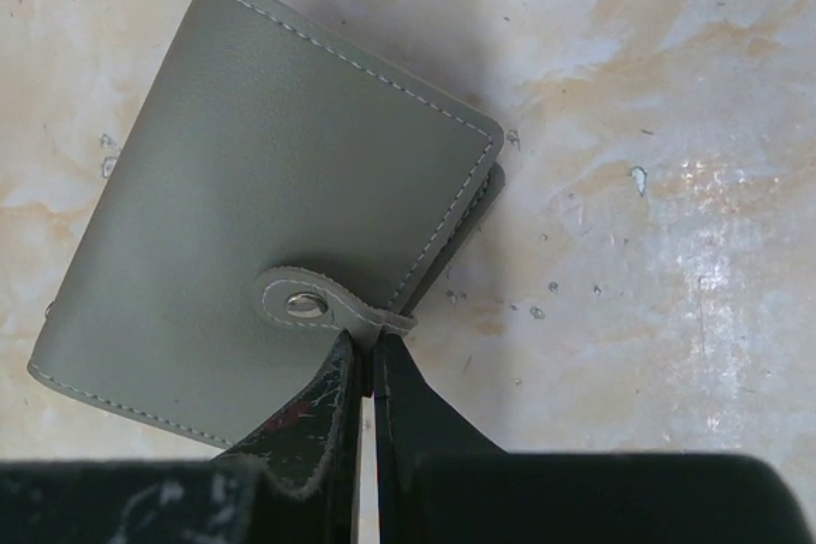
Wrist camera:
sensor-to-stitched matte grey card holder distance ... 13 cm
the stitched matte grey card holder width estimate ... 8 cm
